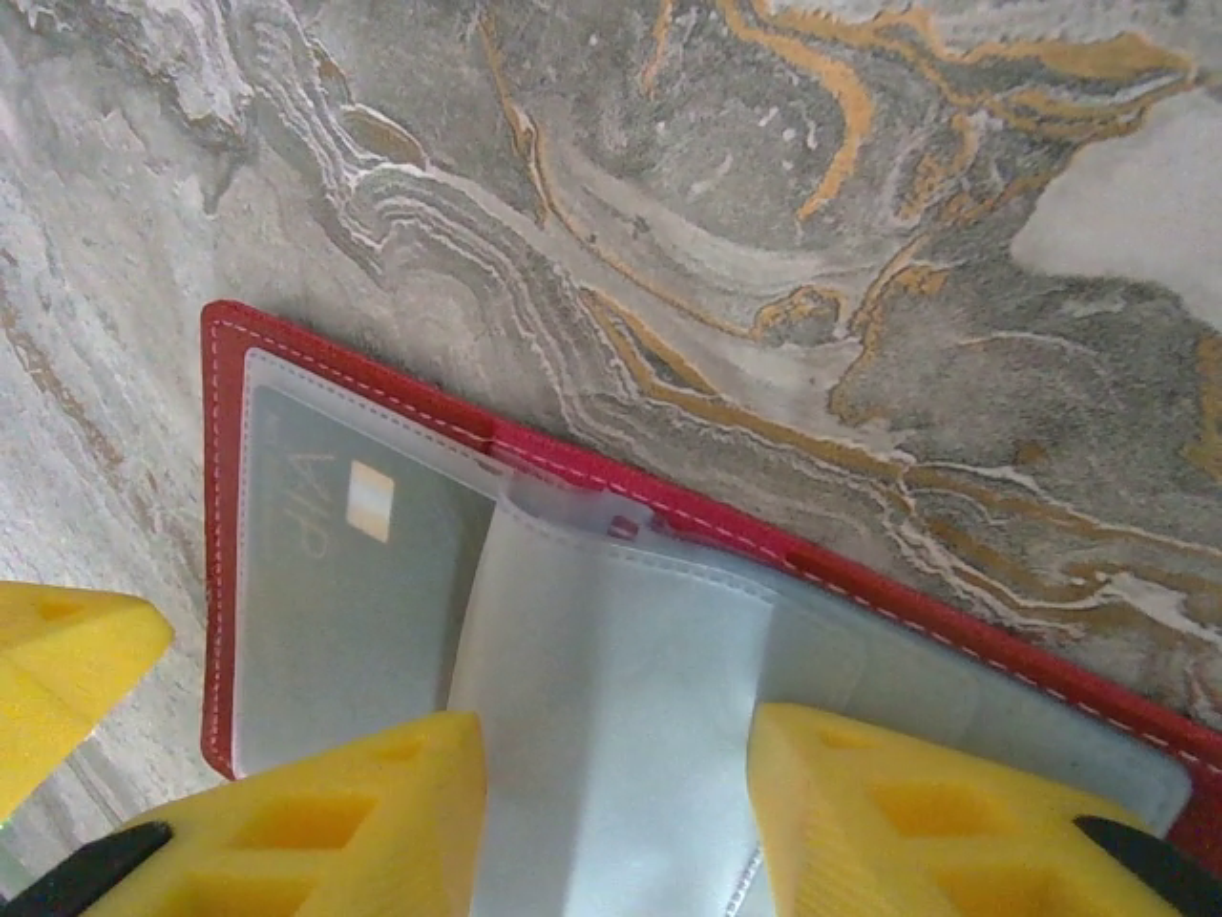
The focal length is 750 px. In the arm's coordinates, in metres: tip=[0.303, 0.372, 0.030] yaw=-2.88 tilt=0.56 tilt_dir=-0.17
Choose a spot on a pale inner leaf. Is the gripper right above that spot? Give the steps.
Pale inner leaf: pixel (611, 726)
Going straight down, the gripper lands at: (638, 724)
Error right in the picture ~ -0.004 m
Error up in the picture ~ -0.001 m
Picture right, in the arm's axes = (cos(yaw), sin(yaw)) = (cos(-2.88), sin(-2.88)) = (-0.966, -0.259)
Picture up, in the arm's axes = (-sin(yaw), cos(yaw)) = (0.259, -0.966)
Move = error right * picture right + error up * picture up = -0.004 * (-0.966, -0.259) + (-0.001) * (0.259, -0.966) = (0.004, 0.002) m
Goal = tip + move = (0.303, 0.372) + (0.004, 0.002) = (0.307, 0.374) m
Length of the move = sqrt(0.004**2 + 0.002**2) = 0.004 m
Lined up (within 0.02 m)? 0.004 < 0.02, so yes
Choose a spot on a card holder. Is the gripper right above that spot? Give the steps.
Card holder: pixel (917, 602)
Going straight down, the gripper lands at: (638, 724)
Error right in the picture ~ 0.031 m
Error up in the picture ~ 0.021 m
Picture right, in the arm's axes = (cos(yaw), sin(yaw)) = (cos(-2.88), sin(-2.88)) = (-0.966, -0.259)
Picture up, in the arm's axes = (-sin(yaw), cos(yaw)) = (0.259, -0.966)
Move = error right * picture right + error up * picture up = 0.031 * (-0.966, -0.259) + 0.021 * (0.259, -0.966) = (-0.025, -0.028) m
Goal = tip + move = (0.303, 0.372) + (-0.025, -0.028) = (0.278, 0.344) m
Length of the move = sqrt((-0.025)**2 + (-0.028)**2) = 0.038 m
Lined up (within 0.02 m)? 0.038 >= 0.02, so no
